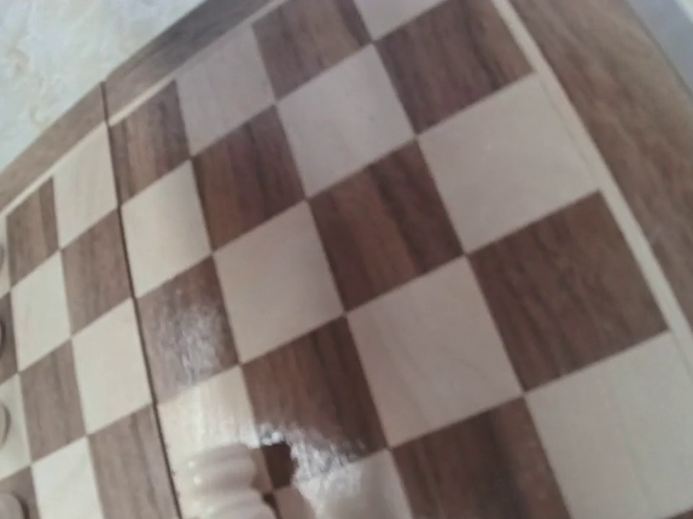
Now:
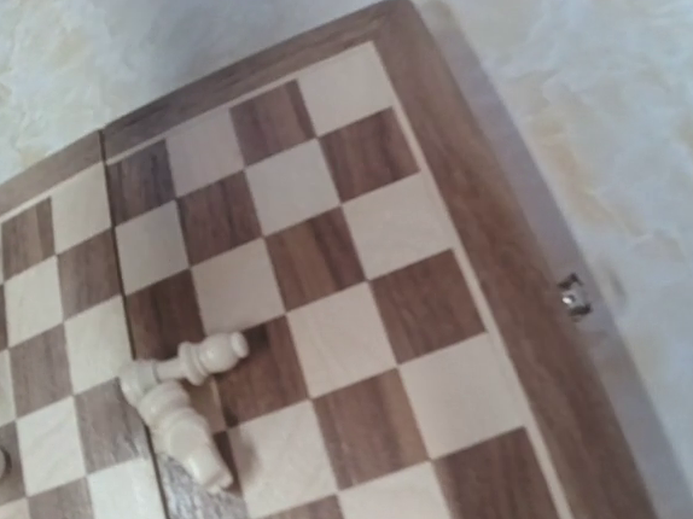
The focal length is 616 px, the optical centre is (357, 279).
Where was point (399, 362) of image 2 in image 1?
[525, 388]
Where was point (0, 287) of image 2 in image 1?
[7, 296]
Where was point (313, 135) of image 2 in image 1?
[367, 40]
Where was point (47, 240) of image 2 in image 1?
[51, 232]
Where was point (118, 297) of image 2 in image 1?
[129, 301]
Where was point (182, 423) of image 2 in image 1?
[203, 491]
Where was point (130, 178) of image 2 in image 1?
[137, 138]
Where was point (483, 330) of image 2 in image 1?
[664, 327]
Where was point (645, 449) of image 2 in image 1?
out of view
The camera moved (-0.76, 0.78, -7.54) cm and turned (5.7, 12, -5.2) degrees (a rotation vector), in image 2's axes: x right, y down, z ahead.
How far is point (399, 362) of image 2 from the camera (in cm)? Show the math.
In image 1: (525, 388)
Lens distortion: small
With the camera's turn undone = (525, 388) rotated by (-5.7, -12, 5.2) degrees = (381, 457)
Shift in y = 457 - 362 = 95 px
Pixels from centre = 457 - 279 = 178 px
Depth = (focal length * move down - pixels from centre * move ahead) / shift = (616 * 0.78 - 178 * (-7.54)) / 95 = (480.48 - (-1342.12)) / 95 = 1822.6 / 95 = 19.2 cm
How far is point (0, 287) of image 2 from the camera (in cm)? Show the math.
In image 1: (7, 296)
Lens distortion: too large to triangulate
Depth by eye: about 24.2 cm
